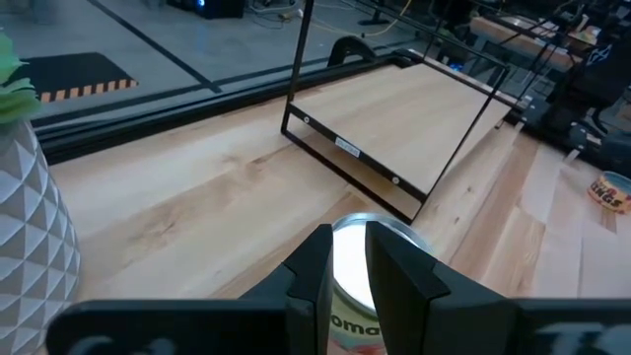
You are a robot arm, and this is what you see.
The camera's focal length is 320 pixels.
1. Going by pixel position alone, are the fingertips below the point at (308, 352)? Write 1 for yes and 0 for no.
0
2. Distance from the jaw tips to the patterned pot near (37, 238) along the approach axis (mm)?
43 mm
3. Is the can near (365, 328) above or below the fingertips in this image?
below
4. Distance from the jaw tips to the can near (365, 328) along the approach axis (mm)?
27 mm
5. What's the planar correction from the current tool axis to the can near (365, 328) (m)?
0.013 m to the right and 0.068 m down
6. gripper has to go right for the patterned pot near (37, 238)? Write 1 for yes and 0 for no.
0
